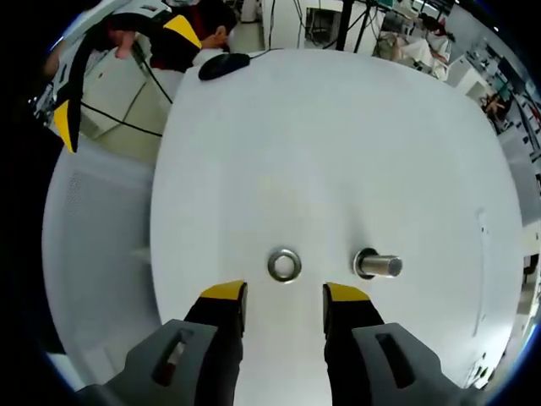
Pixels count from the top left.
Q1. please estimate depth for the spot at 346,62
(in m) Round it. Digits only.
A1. 0.28

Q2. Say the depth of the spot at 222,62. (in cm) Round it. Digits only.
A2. 26

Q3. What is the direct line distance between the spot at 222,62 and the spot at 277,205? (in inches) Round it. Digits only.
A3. 12

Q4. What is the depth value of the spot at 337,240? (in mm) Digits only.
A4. 189

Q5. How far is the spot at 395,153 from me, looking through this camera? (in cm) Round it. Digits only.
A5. 22

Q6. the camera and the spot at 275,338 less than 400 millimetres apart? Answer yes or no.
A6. yes

